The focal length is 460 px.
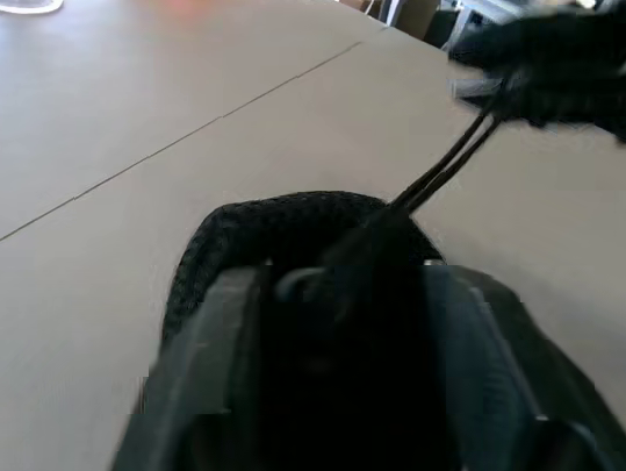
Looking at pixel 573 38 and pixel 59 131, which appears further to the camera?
pixel 59 131

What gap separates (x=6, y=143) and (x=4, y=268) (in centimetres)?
8.1

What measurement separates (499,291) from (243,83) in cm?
30.0

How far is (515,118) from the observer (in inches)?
6.96

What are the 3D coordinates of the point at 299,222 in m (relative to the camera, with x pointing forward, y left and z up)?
(0.101, 0.003, 0.003)

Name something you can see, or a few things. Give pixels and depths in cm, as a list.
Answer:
- pouch (310, 240): 10.1 cm

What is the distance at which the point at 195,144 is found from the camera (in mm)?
266

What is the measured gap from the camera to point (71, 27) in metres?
0.321

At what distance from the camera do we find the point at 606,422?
0.061 m

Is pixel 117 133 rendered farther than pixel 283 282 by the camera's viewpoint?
Yes

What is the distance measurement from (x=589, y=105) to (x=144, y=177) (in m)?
0.197

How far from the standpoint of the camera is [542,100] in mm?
169

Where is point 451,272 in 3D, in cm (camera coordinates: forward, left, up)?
(8.7, -2.6, -0.7)

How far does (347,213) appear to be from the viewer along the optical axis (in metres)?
0.102

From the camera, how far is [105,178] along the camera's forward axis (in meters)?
0.223

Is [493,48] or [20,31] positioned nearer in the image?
[493,48]

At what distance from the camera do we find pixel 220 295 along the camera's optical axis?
0.081 meters

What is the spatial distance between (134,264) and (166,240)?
2.1 centimetres
